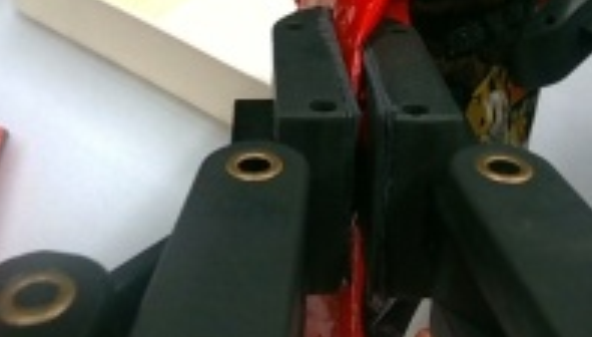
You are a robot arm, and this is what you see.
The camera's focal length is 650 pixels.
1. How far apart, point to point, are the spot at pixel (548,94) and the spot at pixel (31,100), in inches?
11.9
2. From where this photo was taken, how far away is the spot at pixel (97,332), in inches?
2.3
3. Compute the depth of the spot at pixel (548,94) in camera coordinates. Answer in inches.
15.9
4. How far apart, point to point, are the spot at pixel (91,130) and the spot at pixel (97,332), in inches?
11.0
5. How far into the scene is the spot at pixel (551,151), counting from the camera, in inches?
14.6
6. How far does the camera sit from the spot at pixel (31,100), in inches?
13.0
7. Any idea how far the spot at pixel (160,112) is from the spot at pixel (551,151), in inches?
8.6
